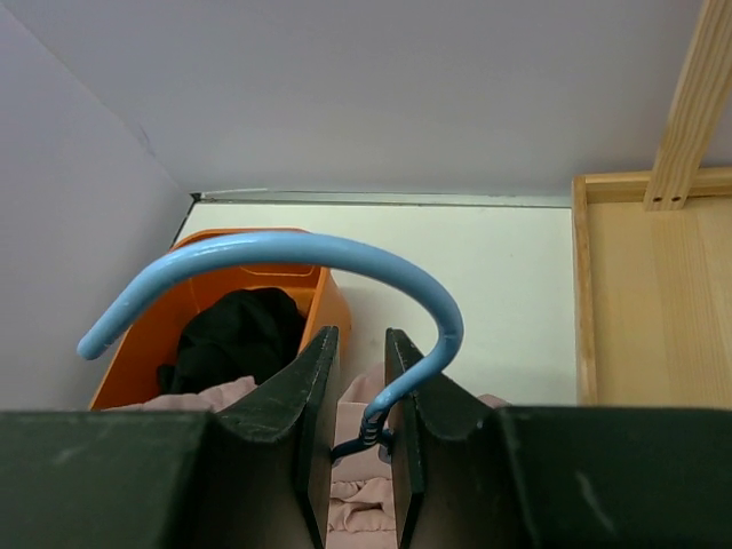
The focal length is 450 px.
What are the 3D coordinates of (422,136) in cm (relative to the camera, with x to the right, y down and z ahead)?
(8.9, -20.6, 68.0)

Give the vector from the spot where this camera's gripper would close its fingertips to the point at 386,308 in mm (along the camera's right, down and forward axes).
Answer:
(37, 35, 544)

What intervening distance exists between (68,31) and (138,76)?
0.358ft

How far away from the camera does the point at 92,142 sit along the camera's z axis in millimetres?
794

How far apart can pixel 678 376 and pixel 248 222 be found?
2.411 ft

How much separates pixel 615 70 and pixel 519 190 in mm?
238

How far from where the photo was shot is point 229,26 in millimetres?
597

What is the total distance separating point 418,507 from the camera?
5.9 cm

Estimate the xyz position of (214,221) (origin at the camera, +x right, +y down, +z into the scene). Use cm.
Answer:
(-30.6, -10.6, 92.2)

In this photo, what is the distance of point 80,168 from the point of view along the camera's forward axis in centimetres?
77.6

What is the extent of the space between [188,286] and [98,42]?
0.40 m

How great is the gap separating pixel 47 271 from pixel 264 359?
47.7 centimetres

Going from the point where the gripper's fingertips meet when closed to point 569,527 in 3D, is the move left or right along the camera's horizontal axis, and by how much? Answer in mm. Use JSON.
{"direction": "right", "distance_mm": 16}

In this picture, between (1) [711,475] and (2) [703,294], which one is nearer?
(1) [711,475]

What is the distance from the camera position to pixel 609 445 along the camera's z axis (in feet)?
0.10

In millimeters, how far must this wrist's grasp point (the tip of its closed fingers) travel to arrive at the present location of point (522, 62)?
507

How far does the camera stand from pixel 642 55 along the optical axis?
48.8 centimetres

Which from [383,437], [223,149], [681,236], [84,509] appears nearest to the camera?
[84,509]

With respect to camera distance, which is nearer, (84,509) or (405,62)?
(84,509)

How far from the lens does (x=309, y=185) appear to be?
0.87 m

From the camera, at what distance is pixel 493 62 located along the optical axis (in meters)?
0.54

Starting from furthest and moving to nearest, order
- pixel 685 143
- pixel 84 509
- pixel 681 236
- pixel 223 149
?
pixel 223 149, pixel 681 236, pixel 685 143, pixel 84 509

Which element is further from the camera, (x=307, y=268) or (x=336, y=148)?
(x=336, y=148)

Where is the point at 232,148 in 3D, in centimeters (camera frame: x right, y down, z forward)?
(-24.1, -23.0, 82.5)

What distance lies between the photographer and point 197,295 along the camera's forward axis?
71.5 cm

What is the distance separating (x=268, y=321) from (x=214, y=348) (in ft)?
0.25

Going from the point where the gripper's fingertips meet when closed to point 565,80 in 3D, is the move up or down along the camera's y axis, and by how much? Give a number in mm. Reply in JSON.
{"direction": "up", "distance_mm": 250}
